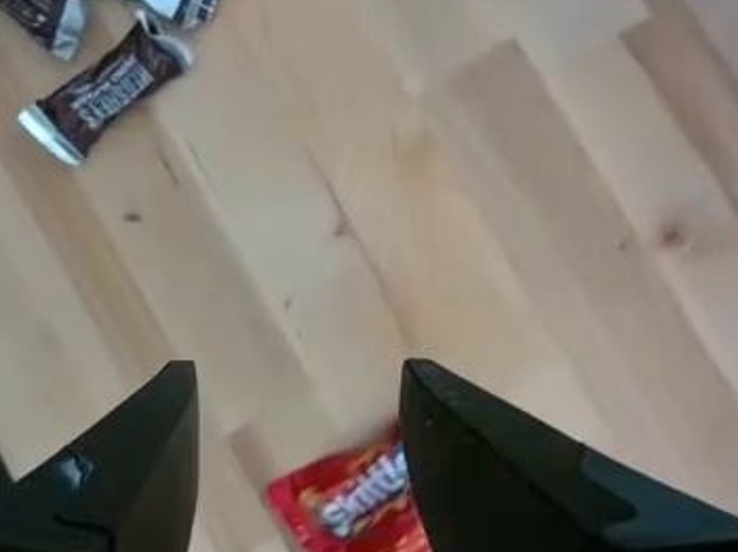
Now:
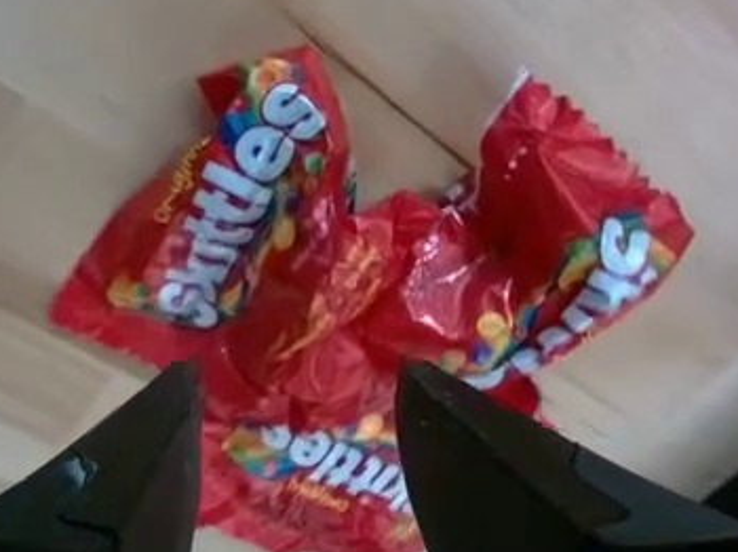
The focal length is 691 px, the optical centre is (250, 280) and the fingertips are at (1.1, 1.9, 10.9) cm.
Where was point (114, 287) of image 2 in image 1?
[305, 492]
